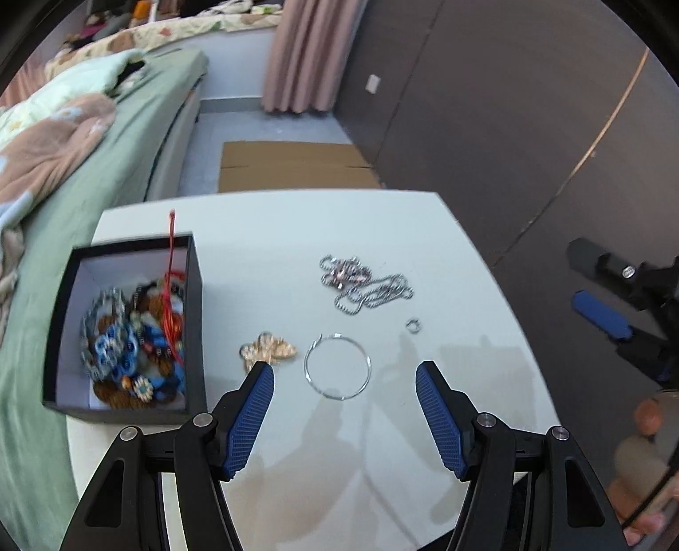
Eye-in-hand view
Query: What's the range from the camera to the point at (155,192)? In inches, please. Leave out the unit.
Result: 19.1
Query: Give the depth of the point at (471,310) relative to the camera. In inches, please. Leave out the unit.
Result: 10.0
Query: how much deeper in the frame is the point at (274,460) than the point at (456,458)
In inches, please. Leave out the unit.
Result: 3.1
